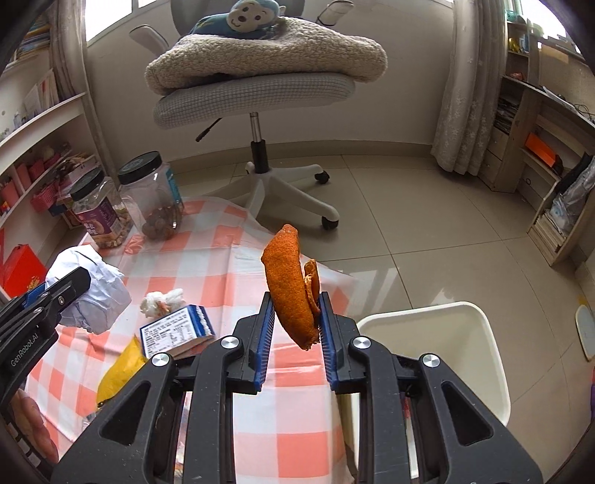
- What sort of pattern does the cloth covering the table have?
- It has a checked pattern in white and a reddish-pink colour.
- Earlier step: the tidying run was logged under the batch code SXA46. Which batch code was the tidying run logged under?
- The tidying run was logged under batch code SXA46.
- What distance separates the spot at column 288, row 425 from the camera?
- 0.189 m
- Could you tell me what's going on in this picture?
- A black gripper holds a curled orange piece that looks like peel, in a room with a cluttered table, an open pale container and an office chair with a soft toy on it.
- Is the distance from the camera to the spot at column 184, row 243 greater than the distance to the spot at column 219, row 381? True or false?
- true
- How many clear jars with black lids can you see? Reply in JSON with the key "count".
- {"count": 2}
